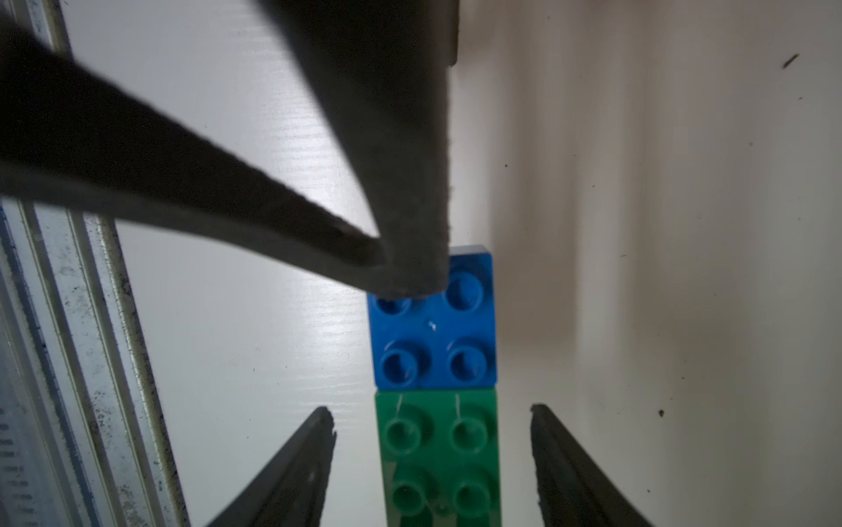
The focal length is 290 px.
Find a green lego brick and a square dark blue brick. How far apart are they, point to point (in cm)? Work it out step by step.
Green lego brick: at (437, 427), depth ≈ 8.3 cm
Square dark blue brick: at (434, 339), depth ≈ 8.0 cm
Offset across the image ≈ 2.4 cm
Depth offset = 8.3 - 8.0 = 0.3 cm
Total distance = √(offset across the image² + depth offset²) = √(2.4² + 0.3²) = 2.4 cm
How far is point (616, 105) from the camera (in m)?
0.147
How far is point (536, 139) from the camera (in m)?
0.152
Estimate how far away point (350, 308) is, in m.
0.174
